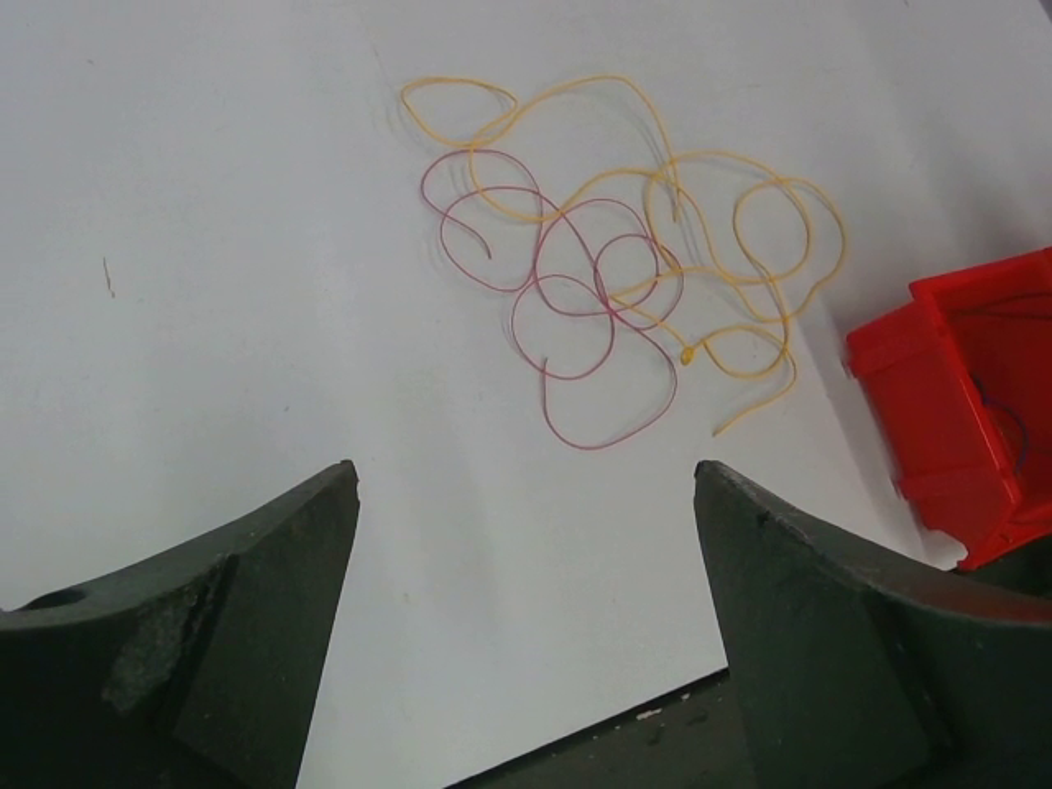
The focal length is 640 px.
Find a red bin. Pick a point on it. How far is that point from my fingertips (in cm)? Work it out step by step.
Where the fingertips would meet: at (523, 476), depth ≈ 14.9 cm
Red bin: at (950, 369), depth ≈ 38.2 cm
Forward = object depth - fingertip depth = 38.2 - 14.9 = 23.3 cm
Right of the fingertips ≈ 25.3 cm
Down from the fingertips ≈ -3.6 cm
Straight-line distance = sqrt(forward^2 + right^2 + down^2) = sqrt(23.3^2 + 25.3^2 + (-3.6)^2) = 34.6 cm
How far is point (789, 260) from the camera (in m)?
0.472
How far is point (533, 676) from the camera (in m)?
0.353
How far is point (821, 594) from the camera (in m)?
0.086
